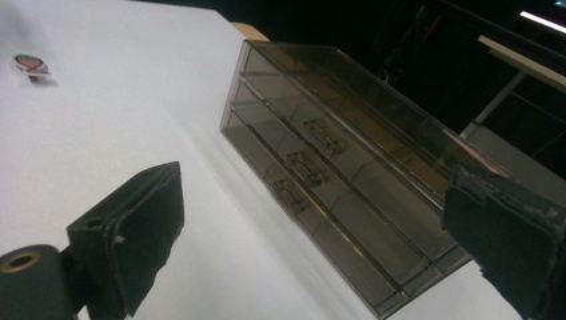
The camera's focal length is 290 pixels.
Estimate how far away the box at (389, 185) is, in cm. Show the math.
True span ~ 22.9 cm
Edges: (265, 41), (460, 266)
Apparent span = sqrt((460 - 265)**2 + (266 - 41)**2) = 298 px
Depth = focal length * true span / apparent span = 290 * 22.9 / 298 = 22.3 cm
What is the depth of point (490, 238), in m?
0.072
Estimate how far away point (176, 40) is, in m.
0.438
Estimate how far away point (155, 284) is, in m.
0.182
